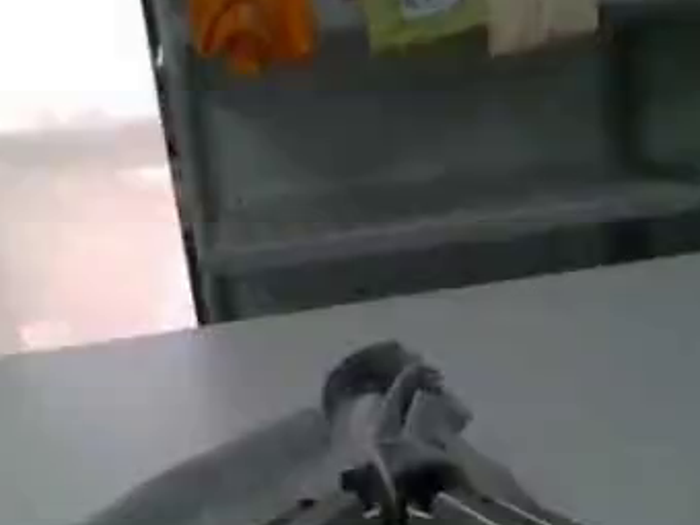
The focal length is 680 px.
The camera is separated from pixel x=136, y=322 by 1.7 m.
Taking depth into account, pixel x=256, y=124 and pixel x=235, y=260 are 0.4 m apart.
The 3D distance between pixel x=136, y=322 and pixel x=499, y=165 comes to 1.0 m.
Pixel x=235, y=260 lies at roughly 1.1 m from the camera.
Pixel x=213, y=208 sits 1.5 m from the camera.
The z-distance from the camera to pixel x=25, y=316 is 1.7 m.
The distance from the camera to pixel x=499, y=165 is 1.6 m.
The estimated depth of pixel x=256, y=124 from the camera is 1.5 m.
